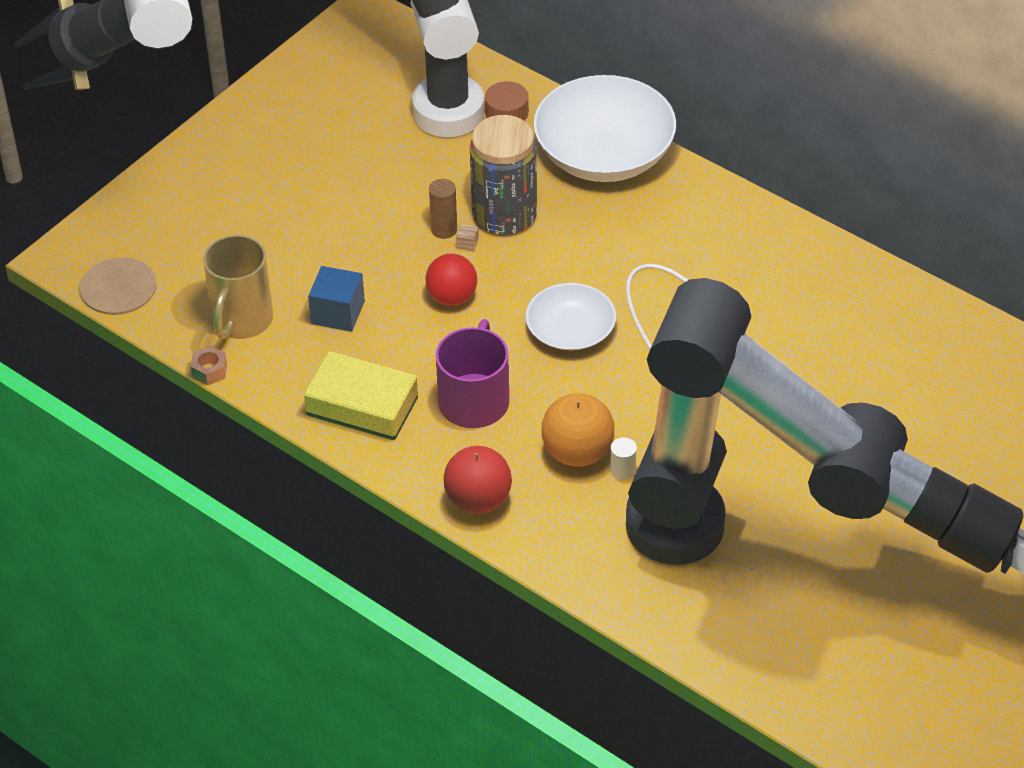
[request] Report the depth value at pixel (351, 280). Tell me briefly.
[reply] Around 3.05 m.
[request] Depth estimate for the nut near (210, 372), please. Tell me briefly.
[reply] 2.99 m from the camera.
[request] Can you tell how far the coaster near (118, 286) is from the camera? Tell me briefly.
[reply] It's roughly 3.11 m from the lens.
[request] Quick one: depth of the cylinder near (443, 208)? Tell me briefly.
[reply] 3.12 m.
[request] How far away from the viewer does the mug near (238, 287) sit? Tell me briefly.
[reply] I'd estimate 2.99 m.
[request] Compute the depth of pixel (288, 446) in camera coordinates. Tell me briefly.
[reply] About 2.96 m.
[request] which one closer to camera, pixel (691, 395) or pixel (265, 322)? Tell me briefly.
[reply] Pixel (691, 395) is nearer the lens.
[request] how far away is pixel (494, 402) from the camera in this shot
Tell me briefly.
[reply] Pixel (494, 402) sits about 2.94 m away.
